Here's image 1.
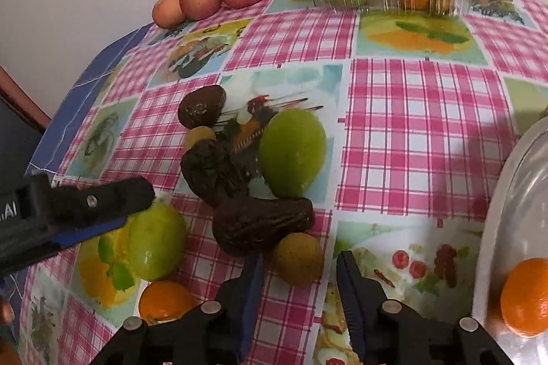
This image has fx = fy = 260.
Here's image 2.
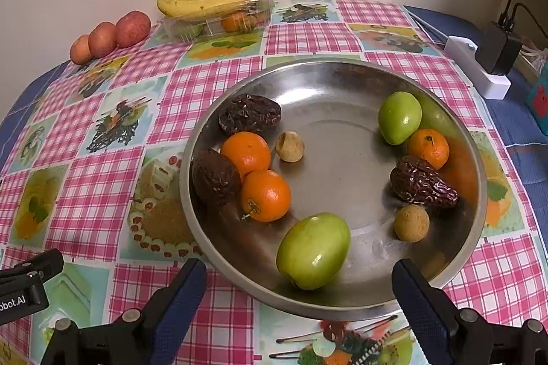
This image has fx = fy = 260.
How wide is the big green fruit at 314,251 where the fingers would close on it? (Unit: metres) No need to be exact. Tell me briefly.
The big green fruit at 314,251: about 0.04 meters.
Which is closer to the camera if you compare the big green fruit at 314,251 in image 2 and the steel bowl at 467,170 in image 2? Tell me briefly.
The big green fruit is in front.
